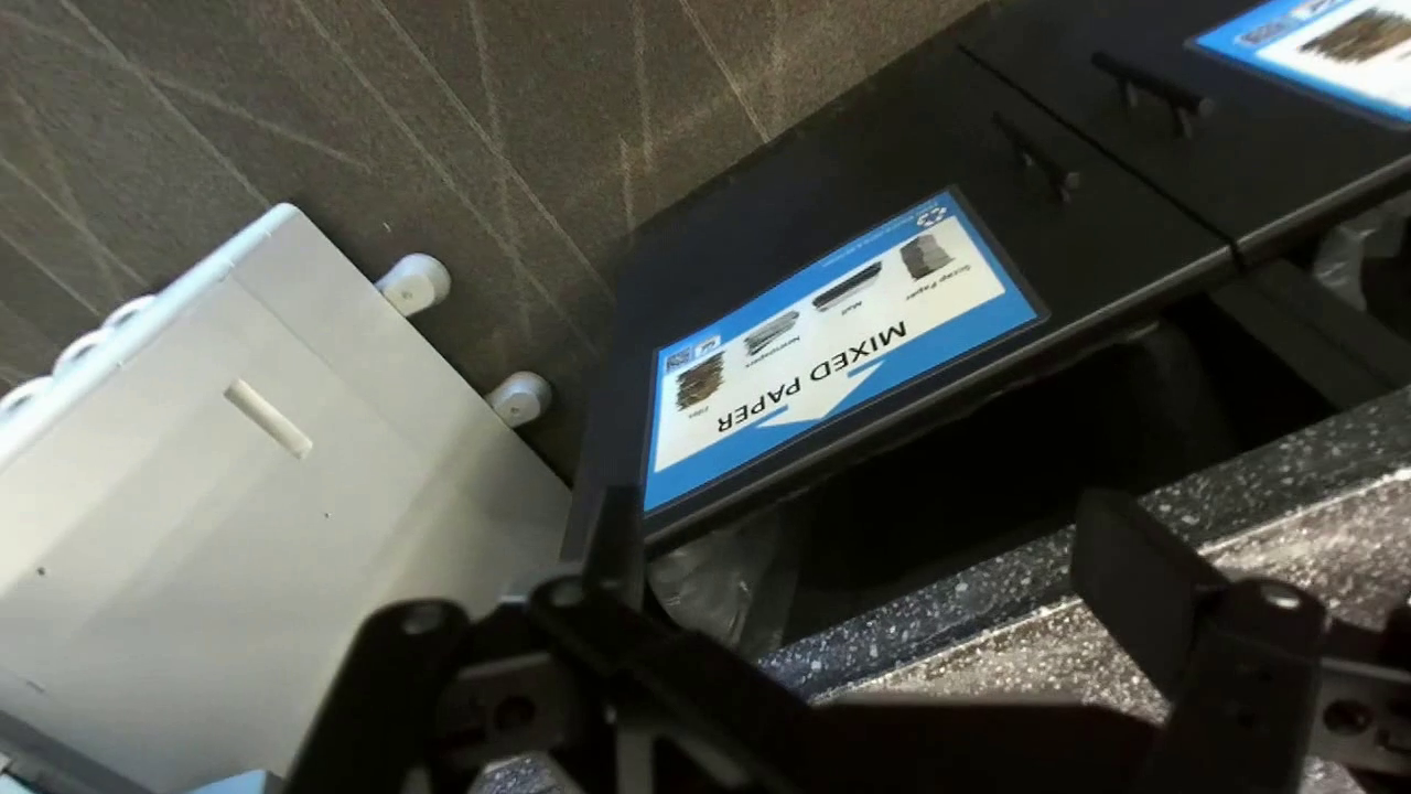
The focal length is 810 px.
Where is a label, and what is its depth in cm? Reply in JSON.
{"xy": [908, 296], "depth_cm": 56.2}
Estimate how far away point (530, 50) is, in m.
1.022
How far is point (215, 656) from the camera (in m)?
0.698
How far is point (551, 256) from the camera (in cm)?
117.9
